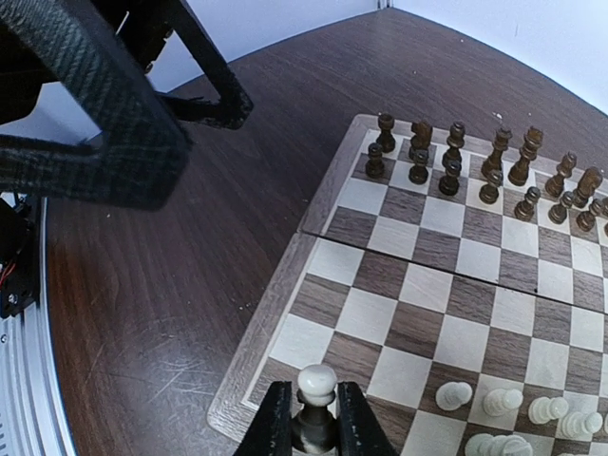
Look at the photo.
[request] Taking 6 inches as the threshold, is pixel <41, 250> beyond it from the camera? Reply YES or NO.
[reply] YES
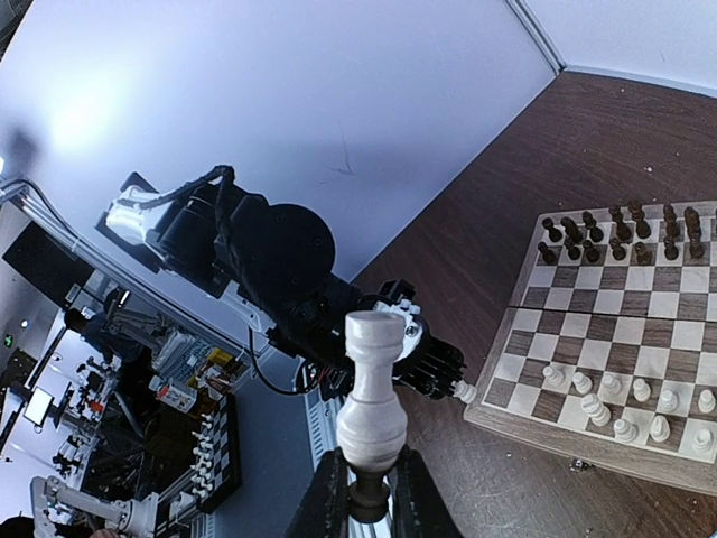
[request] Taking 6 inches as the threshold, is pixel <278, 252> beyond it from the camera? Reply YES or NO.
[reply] YES
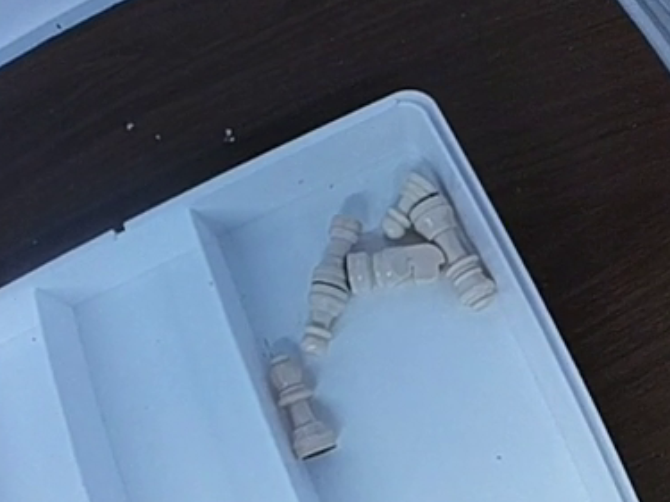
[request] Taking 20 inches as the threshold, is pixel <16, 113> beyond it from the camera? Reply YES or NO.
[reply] NO
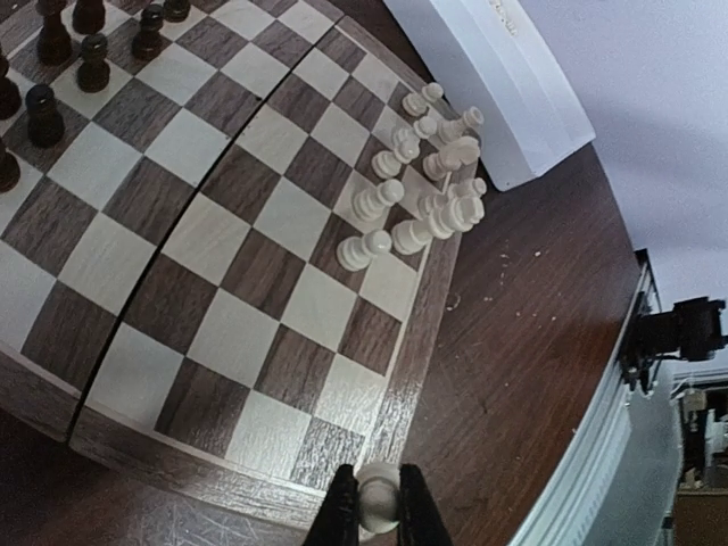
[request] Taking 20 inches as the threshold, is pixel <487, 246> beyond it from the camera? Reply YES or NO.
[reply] NO
